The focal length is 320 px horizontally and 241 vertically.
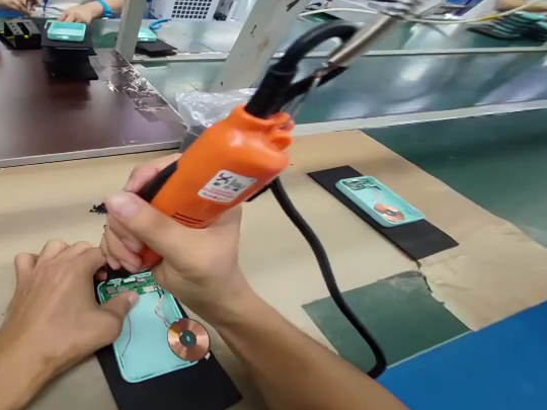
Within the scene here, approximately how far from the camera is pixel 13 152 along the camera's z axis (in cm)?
150.3

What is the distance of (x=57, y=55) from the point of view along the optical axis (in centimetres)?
48.5

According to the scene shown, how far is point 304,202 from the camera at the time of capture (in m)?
0.558

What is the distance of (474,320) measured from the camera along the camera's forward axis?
53.5cm

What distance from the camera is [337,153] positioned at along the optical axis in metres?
0.692

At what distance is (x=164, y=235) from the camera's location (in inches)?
6.62

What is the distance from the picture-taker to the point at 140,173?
17.9 centimetres

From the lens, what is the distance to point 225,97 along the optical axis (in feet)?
1.498

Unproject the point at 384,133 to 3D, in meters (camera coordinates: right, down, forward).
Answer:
(0.218, -0.207, 0.829)

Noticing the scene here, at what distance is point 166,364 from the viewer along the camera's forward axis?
0.290 m
